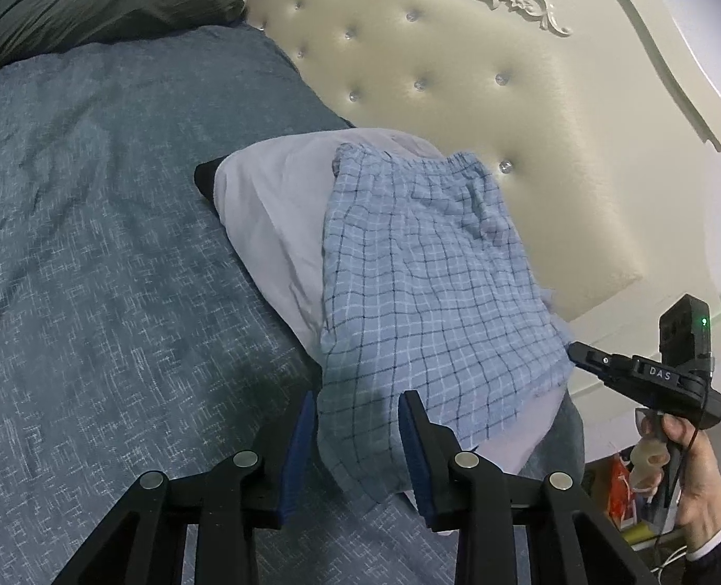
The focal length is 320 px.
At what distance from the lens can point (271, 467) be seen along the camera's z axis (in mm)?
73

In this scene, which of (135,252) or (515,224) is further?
(515,224)

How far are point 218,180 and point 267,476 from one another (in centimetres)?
26.2

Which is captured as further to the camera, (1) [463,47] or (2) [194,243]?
(1) [463,47]

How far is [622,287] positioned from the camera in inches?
14.39

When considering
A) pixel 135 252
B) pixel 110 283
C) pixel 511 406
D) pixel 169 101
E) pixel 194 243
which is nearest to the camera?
pixel 511 406

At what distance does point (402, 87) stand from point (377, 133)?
25.5 cm

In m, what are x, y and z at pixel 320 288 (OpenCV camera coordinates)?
(-0.025, -0.003, 0.204)

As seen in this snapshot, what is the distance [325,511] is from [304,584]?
66 millimetres

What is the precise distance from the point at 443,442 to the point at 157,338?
0.756 feet

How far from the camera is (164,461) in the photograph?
0.573 feet

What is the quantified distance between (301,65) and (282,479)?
746 mm

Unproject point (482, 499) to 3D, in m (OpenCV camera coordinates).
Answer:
(0.028, 0.047, 0.059)

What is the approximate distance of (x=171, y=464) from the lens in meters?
0.176

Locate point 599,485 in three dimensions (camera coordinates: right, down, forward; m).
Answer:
(0.895, 0.694, 0.784)

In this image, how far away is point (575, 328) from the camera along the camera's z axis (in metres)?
0.441

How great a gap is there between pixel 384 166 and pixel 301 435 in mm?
243

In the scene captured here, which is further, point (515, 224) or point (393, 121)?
point (393, 121)

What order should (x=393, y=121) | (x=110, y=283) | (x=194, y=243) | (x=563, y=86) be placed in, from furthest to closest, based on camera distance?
(x=393, y=121)
(x=563, y=86)
(x=194, y=243)
(x=110, y=283)

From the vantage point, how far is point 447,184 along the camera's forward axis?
0.298 m

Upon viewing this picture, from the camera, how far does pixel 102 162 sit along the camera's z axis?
264 millimetres

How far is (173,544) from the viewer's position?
48 millimetres

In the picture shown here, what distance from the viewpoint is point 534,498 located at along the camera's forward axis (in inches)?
2.39
